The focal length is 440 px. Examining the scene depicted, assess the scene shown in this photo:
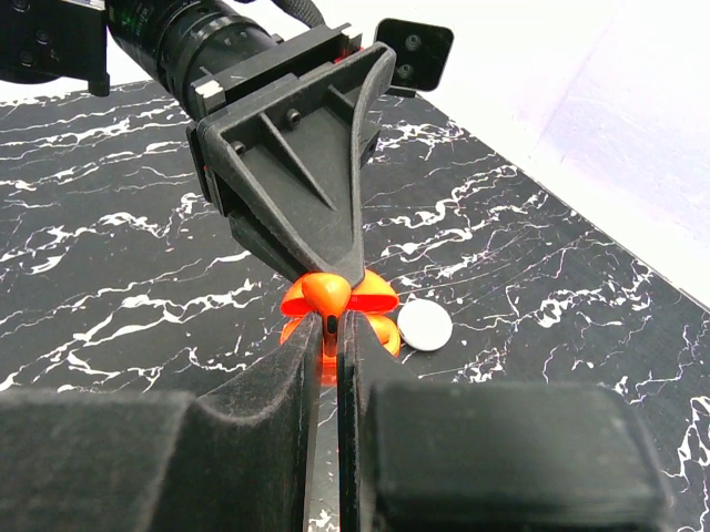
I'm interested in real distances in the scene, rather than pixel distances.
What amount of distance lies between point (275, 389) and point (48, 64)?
207mm

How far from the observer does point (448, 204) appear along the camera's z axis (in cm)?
53.6

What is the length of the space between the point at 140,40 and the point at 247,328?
22.8 cm

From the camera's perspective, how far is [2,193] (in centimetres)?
42.2

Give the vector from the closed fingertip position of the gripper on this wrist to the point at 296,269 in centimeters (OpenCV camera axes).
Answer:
(-1.8, -1.7, 4.2)

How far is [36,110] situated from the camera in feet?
1.688

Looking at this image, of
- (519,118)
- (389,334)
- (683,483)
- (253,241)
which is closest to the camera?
(683,483)

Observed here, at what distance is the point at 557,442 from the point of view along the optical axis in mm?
31

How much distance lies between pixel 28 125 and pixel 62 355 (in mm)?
320

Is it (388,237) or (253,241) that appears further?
(388,237)

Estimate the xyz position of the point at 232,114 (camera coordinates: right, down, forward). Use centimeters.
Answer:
(-4.8, -6.1, 17.1)

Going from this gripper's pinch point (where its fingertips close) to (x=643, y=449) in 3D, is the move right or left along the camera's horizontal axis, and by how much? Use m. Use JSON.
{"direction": "right", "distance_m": 0.029}

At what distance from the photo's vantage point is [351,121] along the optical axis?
0.194m

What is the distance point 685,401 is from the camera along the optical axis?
40.6cm

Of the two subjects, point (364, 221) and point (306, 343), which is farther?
point (364, 221)

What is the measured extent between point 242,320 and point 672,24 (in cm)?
53.7

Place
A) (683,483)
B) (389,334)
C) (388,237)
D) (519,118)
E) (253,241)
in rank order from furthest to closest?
(519,118)
(388,237)
(253,241)
(389,334)
(683,483)

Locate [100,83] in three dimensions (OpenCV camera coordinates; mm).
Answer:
(-125, -92, 212)

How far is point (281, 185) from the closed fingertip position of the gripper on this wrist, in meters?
0.062

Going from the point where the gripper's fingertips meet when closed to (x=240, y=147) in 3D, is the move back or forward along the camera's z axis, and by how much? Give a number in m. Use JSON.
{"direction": "forward", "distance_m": 0.025}

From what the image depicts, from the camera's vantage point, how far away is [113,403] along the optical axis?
0.032 meters

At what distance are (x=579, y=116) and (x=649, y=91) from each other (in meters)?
0.083

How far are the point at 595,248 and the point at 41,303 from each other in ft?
1.907

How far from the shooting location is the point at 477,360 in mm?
394

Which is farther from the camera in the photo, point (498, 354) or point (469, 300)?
point (469, 300)

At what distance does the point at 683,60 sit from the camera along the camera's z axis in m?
0.461

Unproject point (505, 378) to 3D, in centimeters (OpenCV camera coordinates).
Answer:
(13.3, 9.6, 38.7)
